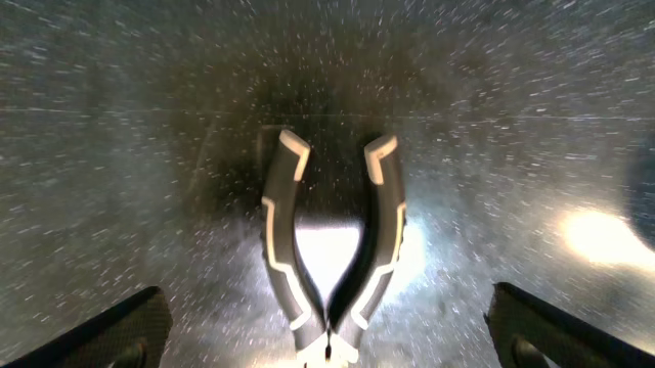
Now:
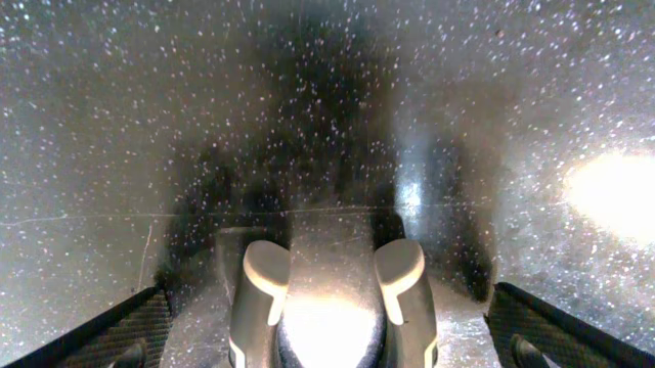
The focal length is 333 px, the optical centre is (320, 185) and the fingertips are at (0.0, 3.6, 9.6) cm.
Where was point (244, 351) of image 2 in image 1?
[274, 203]
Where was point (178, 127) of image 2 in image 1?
[243, 51]
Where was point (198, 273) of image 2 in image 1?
[241, 159]
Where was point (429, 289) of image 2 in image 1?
[399, 164]
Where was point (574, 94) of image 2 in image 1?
[486, 48]
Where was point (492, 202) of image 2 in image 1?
[441, 118]
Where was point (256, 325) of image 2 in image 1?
[286, 180]
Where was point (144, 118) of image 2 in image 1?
[223, 43]
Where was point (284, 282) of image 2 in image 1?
[306, 149]
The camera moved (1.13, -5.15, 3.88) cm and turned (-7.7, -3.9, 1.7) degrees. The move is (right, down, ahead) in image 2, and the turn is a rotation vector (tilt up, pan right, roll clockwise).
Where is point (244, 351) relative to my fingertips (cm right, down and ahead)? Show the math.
Same point in image 1: (274, 203)
Lens distortion: small
Without the rotation = (274, 203) rotated by (7.7, 3.9, -1.7) degrees = (297, 159)
Parallax in y = 159 - 351 = -192 px
Pixels from centre = 159 - 185 = -26 px
Depth = (focal length × move down - pixels from centre × move ahead) / parallax = (333 × (-5.15) - (-26) × 3.88) / (-192) = (-1714.95 - (-100.88)) / (-192) = -1614.07 / (-192) = 8.4 cm
Right of the camera = (x - centre x) × depth / focal length = (244 - 320) × 8.4 / 333 = -1.9 cm
Down from the camera = (y - centre y) × depth / focal length = (351 - 185) × 8.4 / 333 = 4.2 cm
From the fingertips = (right, down, depth) - fingertips = (-1.9, 4.2, 8.4) - (0.0, 3.6, 9.6) = (-1.9, 0.6, -1.2) cm
If I closed now, would that point be between the fingertips? yes
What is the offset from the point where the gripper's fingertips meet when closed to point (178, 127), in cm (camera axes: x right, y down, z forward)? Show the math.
Same point in image 1: (243, 51)
Lens distortion: small
Without the rotation = (243, 51) rotated by (7.7, 3.9, -1.7) degrees = (258, 0)
Parallax in y = 0 - 127 = -127 px
Pixels from centre = 0 - 185 = -185 px
Depth = (focal length × move down - pixels from centre × move ahead) / parallax = (333 × (-5.15) - (-185) × 3.88) / (-127) = (-1714.95 - (-717.8)) / (-127) = -997.15 / (-127) = 7.9 cm
Right of the camera = (x - centre x) × depth / focal length = (178 - 320) × 7.9 / 333 = -3.4 cm
Down from the camera = (y - centre y) × depth / focal length = (127 - 185) × 7.9 / 333 = -1.4 cm
From the fingertips = (right, down, depth) - fingertips = (-3.4, -1.4, 7.9) - (0.0, 3.6, 9.6) = (-3.4, -5.0, -1.7) cm
If I closed now, would that point be between the fingertips? no
